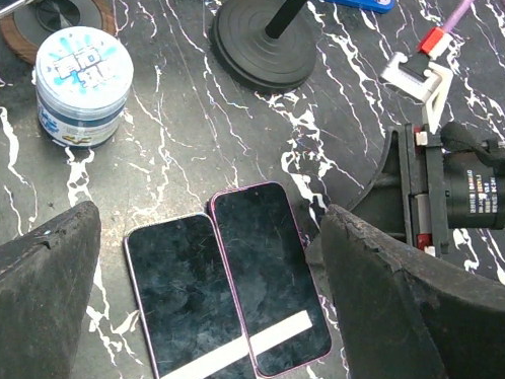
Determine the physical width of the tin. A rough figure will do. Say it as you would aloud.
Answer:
six centimetres
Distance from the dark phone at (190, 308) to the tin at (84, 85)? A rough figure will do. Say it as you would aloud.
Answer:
eighteen centimetres
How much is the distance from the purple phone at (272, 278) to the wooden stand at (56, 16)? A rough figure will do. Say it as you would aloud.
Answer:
twenty-eight centimetres
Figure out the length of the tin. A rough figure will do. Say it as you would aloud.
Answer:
nine centimetres
